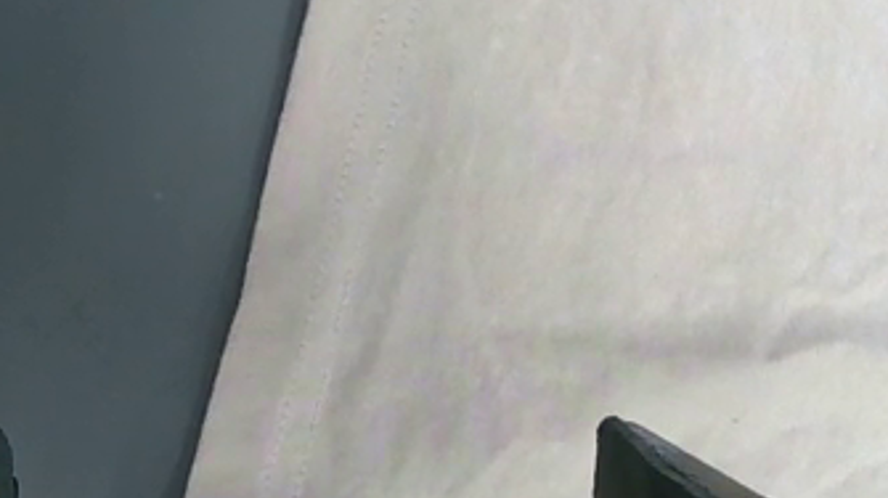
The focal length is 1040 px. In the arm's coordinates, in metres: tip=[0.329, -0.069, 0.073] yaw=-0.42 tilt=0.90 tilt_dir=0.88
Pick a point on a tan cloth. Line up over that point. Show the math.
Tan cloth: at (706, 115)
Going straight down, the gripper lands at: (215, 412)
Error right in the image ≈ 0.108 m
Error up in the image ≈ 0.062 m
Image right, in the arm's axes = (cos(yaw), sin(yaw)) = (cos(-0.42), sin(-0.42)) = (0.913, -0.408)
Image up, in the arm's axes = (-sin(yaw), cos(yaw)) = (0.408, 0.913)
Move = error right × image right + error up × image up = 0.108 × (0.913, -0.408) + 0.062 × (0.408, 0.913) = (0.124, 0.013) m
Target = tip + move = (0.329, -0.069) + (0.124, 0.013) = (0.453, -0.056) m
Length of the move = √(0.124² + 0.013²) = 0.125 m
Lined up already (within 0.02 m)? 0.125 ≥ 0.02, so no
